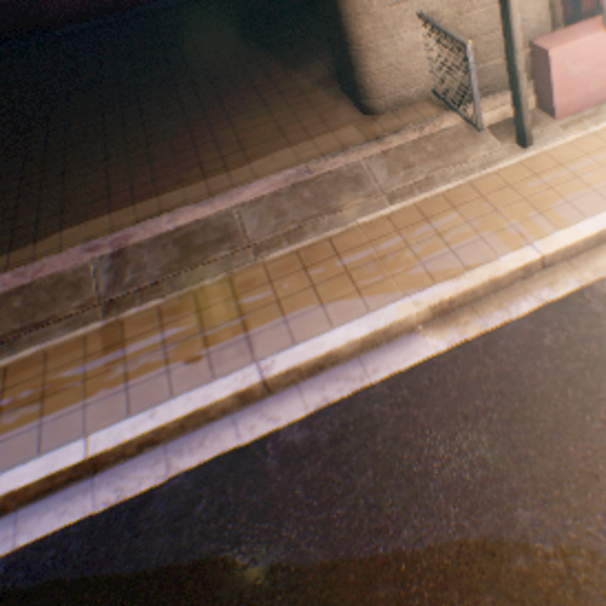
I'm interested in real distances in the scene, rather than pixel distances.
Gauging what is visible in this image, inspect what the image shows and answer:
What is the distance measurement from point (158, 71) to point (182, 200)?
16.1ft

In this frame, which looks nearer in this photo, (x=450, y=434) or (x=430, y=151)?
(x=450, y=434)

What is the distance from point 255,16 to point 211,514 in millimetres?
10921

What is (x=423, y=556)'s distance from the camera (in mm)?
5203

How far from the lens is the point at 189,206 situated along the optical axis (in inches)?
343

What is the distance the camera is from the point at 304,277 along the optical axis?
24.5 ft

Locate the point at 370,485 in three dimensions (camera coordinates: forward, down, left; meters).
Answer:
(5.73, 1.32, -0.56)

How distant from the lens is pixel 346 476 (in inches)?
231

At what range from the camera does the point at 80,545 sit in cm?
620

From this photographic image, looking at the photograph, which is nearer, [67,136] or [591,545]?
[591,545]

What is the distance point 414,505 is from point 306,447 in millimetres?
1080

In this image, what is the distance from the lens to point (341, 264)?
24.5ft

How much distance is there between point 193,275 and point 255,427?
2.17 metres

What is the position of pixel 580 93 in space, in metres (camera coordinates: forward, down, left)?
(8.18, -2.59, -3.48)

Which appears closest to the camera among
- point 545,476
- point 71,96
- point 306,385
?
point 545,476

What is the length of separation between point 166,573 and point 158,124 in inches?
277

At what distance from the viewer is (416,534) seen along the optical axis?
5.33m

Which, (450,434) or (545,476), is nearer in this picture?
(545,476)

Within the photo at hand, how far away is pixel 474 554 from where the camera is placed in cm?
509

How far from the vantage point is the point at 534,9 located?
894 cm

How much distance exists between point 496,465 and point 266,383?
215 cm

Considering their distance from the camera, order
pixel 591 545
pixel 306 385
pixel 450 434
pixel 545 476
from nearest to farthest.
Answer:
pixel 591 545 → pixel 545 476 → pixel 450 434 → pixel 306 385

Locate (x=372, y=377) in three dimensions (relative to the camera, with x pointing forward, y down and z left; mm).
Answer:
(6490, 610, -650)
